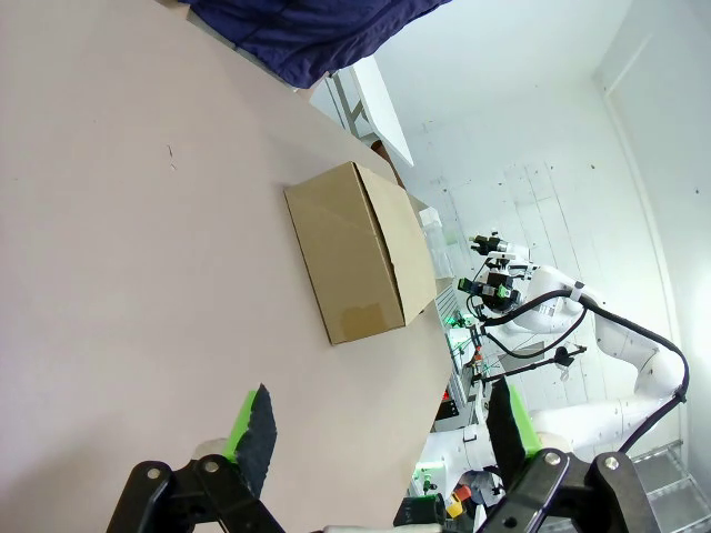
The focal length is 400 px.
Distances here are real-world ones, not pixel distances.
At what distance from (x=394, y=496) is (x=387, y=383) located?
0.161 metres

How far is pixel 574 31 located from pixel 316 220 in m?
2.816

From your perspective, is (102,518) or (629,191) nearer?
(102,518)

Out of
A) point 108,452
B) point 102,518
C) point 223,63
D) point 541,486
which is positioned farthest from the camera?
point 223,63

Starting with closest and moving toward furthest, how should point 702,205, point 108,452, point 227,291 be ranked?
point 108,452 < point 227,291 < point 702,205

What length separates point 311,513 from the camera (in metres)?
0.300

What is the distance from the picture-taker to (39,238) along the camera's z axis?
0.159 m

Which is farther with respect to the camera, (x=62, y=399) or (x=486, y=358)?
(x=486, y=358)

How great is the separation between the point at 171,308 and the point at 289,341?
139mm

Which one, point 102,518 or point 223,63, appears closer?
point 102,518

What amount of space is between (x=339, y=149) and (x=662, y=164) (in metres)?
2.891

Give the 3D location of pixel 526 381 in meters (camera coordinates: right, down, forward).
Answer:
(1.500, 0.962, 3.260)

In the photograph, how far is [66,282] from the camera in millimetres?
170

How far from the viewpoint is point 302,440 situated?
1.072 ft

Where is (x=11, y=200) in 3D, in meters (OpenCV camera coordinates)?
(-0.172, -0.036, 0.145)

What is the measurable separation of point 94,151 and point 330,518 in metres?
0.348

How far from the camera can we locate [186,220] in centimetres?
27.5

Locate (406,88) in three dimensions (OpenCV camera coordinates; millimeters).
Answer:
(355, -1310, 2652)

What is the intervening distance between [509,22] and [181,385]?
2.578 meters

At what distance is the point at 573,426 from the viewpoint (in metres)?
0.746

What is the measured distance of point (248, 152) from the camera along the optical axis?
0.386 meters

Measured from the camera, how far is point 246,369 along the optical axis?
0.290 m

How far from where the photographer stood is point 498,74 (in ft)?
8.730
